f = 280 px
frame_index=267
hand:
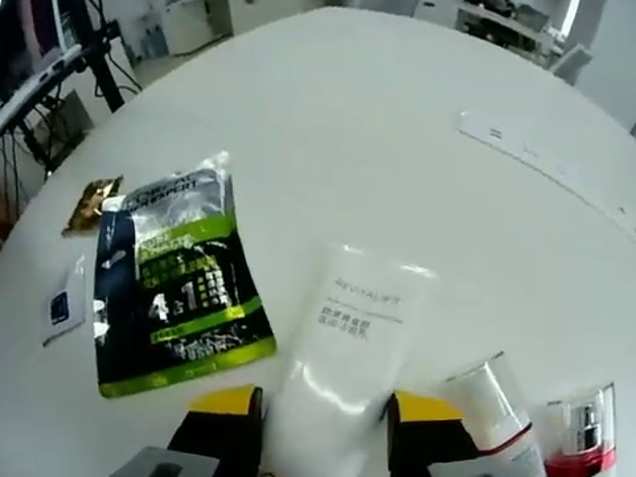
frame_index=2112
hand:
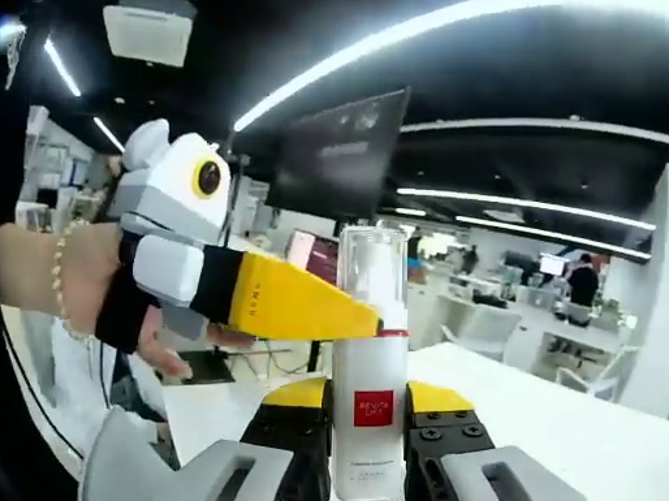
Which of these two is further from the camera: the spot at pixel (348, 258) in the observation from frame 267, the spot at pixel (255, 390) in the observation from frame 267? The spot at pixel (348, 258) in the observation from frame 267.
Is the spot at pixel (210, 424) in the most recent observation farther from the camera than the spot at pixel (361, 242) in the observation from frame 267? Yes.
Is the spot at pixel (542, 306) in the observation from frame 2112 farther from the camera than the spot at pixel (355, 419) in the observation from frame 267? Yes.
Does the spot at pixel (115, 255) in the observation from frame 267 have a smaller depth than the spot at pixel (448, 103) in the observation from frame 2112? Yes.
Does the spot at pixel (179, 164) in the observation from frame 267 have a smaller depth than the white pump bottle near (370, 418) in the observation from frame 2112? No.
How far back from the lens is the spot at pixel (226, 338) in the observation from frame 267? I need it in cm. 13.1 centimetres.
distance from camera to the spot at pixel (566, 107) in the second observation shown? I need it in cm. 167.9 centimetres.
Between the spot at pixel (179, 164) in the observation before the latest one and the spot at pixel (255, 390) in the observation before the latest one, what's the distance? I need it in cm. 19.4 centimetres.
